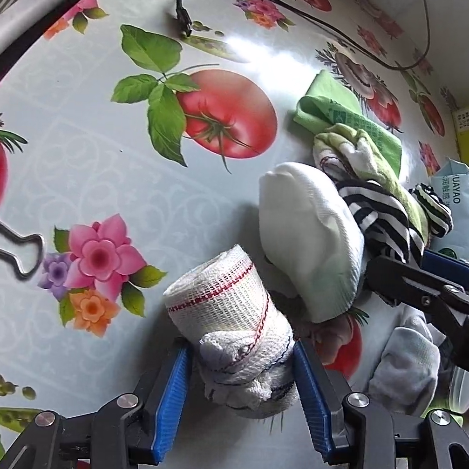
### What is the longest measurement of the white cloth at x=312, y=239?
Tip to tip, the white cloth at x=312, y=239 measures about 76 mm.

### At what distance from the camera does the white cloth at x=312, y=239 appear?
The estimated depth of the white cloth at x=312, y=239 from the camera is 127 mm.

